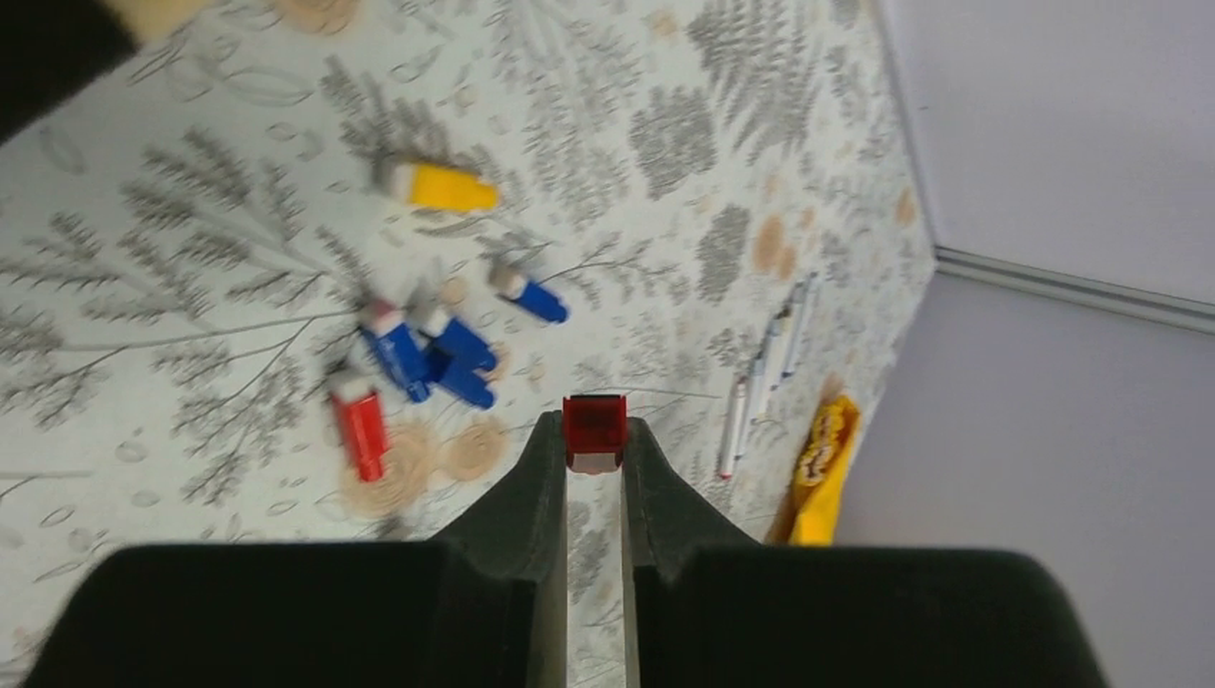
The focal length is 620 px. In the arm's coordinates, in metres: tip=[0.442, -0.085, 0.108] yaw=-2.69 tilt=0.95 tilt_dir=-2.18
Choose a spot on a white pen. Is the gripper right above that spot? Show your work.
White pen: at (735, 409)
Going straight down, the gripper lands at: (393, 331)
Error right in the picture ~ 0.259 m
Error up in the picture ~ -0.154 m
Picture right, in the arm's axes = (cos(yaw), sin(yaw)) = (cos(-2.69), sin(-2.69)) = (-0.900, -0.436)
Picture up, in the arm's axes = (-sin(yaw), cos(yaw)) = (0.436, -0.900)
Move = error right * picture right + error up * picture up = 0.259 * (-0.900, -0.436) + (-0.154) * (0.436, -0.900) = (-0.300, 0.026) m
Goal = tip + move = (0.442, -0.085) + (-0.300, 0.026) = (0.142, -0.059) m
Distance to move = sqrt((-0.300)**2 + 0.026**2) = 0.301 m
Lined up (within 0.02 m)? 0.301 >= 0.02, so no
